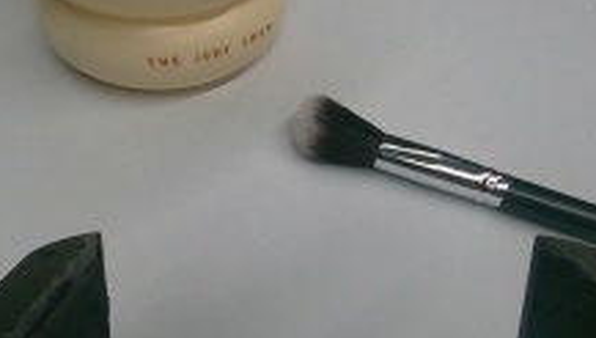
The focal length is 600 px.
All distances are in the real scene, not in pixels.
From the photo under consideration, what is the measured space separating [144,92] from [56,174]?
0.168 ft

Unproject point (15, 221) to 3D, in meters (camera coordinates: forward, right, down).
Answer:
(0.194, -0.095, 0.017)

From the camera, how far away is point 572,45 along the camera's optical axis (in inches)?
11.28

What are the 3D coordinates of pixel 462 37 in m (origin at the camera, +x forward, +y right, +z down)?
(0.283, 0.074, -0.059)

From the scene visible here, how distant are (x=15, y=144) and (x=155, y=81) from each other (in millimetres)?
57

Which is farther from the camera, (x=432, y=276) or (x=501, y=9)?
(x=501, y=9)

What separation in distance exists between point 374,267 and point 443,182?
1.75 inches

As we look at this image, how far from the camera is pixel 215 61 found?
0.230 meters

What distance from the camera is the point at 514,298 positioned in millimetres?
193

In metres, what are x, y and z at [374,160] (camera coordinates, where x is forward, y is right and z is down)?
(0.218, 0.027, -0.002)

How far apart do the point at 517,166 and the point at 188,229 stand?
0.415 ft

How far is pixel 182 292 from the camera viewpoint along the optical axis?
0.182m

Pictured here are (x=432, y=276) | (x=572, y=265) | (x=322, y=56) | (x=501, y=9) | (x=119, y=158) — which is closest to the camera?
(x=572, y=265)

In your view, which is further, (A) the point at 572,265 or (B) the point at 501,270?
(B) the point at 501,270

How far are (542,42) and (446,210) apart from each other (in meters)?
0.118

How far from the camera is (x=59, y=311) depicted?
0.074m

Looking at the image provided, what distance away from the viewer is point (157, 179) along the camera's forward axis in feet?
0.692

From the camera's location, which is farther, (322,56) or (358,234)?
(322,56)

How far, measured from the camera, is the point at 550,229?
0.213m

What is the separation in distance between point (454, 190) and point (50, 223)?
0.462 feet

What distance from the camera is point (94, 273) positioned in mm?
88

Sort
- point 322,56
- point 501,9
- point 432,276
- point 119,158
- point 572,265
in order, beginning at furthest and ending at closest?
point 501,9 > point 322,56 > point 119,158 > point 432,276 > point 572,265

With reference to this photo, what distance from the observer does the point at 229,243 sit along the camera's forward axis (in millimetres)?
196
